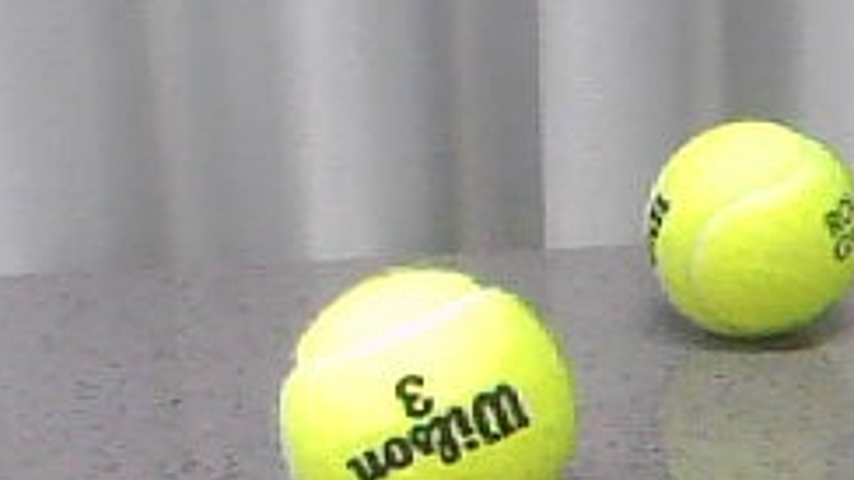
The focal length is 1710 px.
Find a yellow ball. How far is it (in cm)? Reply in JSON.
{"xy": [428, 387], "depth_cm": 37.2}
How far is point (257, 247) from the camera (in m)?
0.695
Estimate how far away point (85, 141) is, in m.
0.684
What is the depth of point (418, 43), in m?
0.671
